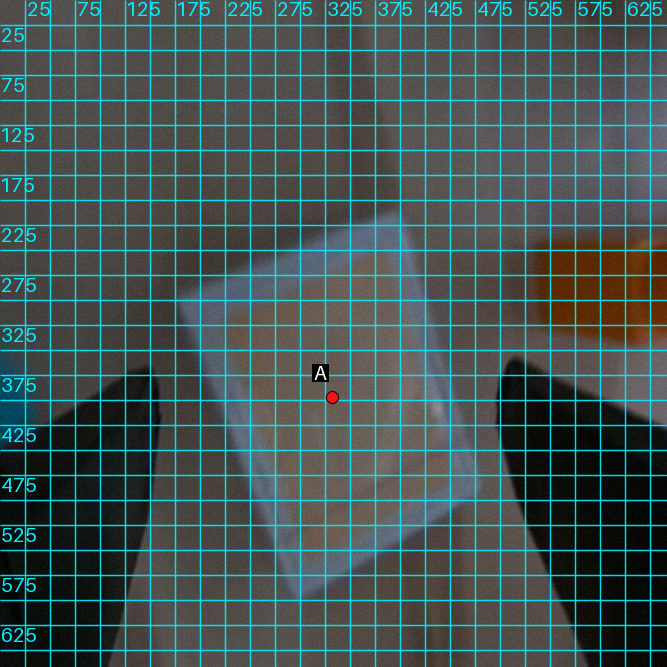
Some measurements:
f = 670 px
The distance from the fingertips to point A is 7.9 centimeters.
